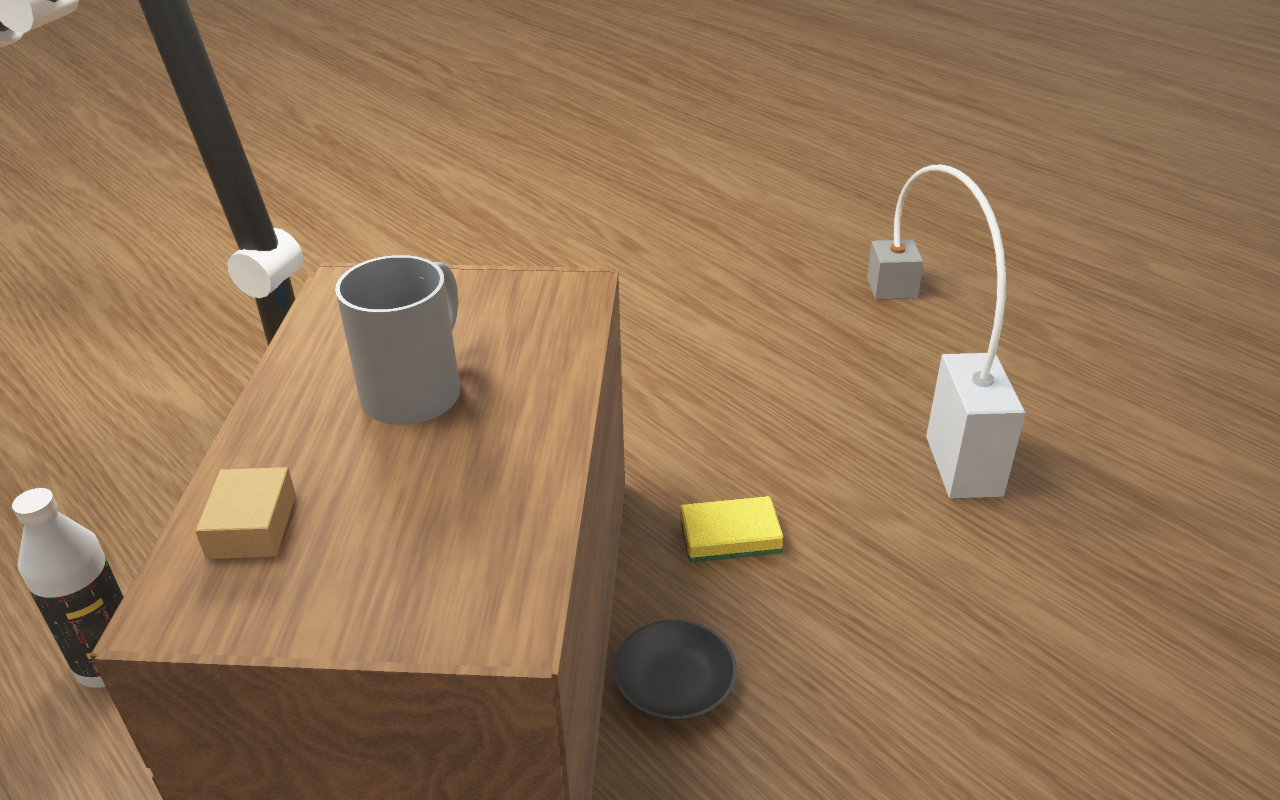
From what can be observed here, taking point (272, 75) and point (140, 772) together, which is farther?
point (272, 75)

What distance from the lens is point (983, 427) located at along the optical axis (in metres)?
1.098

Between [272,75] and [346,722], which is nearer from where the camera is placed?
[346,722]

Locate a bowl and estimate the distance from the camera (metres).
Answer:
[675, 669], 0.983 metres

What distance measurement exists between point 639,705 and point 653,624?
0.294 feet

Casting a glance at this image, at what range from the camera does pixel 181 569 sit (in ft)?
2.372

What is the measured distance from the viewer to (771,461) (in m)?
1.212

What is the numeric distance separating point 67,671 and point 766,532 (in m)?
0.668

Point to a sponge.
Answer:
(731, 529)

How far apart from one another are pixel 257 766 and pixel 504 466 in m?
0.261

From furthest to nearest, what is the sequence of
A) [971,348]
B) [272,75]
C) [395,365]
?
[272,75]
[971,348]
[395,365]

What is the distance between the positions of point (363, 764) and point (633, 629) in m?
0.357

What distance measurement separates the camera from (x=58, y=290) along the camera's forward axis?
1.519 metres

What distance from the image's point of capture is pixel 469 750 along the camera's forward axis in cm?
69.9

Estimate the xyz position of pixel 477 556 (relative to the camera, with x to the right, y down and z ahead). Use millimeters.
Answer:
(-109, 105, 728)

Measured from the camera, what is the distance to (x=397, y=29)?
2.339m

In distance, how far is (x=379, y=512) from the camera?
0.763 m

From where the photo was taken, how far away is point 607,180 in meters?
1.761

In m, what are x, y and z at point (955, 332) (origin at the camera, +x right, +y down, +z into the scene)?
(0.408, -0.087, 1.405)
